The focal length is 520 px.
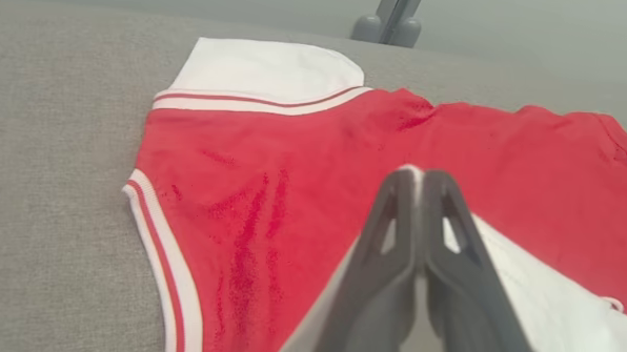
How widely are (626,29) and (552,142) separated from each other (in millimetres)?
689

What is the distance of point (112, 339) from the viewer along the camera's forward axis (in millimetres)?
251

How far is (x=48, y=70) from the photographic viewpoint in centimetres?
35.4

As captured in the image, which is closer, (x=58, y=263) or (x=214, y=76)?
(x=58, y=263)

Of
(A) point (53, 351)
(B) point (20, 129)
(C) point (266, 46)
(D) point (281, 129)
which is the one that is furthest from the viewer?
(C) point (266, 46)

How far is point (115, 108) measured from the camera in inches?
13.52

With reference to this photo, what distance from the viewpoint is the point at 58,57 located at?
0.36 meters

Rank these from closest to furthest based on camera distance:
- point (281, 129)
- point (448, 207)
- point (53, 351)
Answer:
point (448, 207) → point (53, 351) → point (281, 129)

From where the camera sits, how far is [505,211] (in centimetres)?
35.6

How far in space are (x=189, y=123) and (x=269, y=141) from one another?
0.05m

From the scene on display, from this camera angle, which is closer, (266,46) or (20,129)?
(20,129)

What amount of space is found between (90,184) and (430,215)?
251mm

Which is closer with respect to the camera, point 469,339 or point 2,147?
point 469,339

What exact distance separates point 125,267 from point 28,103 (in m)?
0.13

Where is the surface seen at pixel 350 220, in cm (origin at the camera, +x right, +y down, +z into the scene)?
(2.3, 2.7, 31.7)

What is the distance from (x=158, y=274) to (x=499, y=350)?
0.23 metres

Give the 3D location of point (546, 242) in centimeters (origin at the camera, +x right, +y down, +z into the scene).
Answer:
(16.6, 4.9, 34.5)

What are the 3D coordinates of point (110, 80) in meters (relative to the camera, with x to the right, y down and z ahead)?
(-0.128, -0.063, 0.361)

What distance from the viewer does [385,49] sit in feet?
1.58

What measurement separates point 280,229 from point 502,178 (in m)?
0.18

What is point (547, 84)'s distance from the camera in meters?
0.53

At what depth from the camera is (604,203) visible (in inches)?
15.41

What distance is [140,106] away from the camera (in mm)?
350
